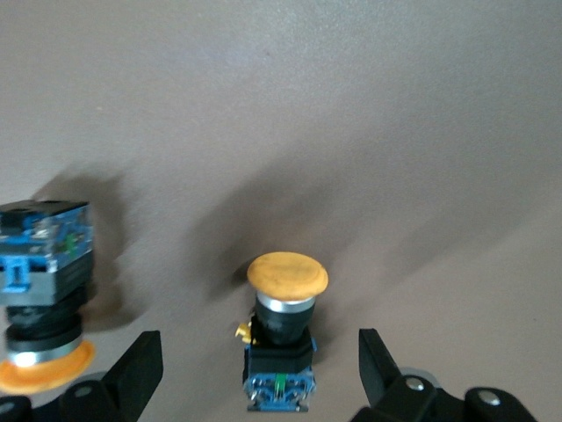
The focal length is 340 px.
The side-to-side move that centers the gripper on the yellow button located at x=283, y=338 is 11 millimeters to the right.
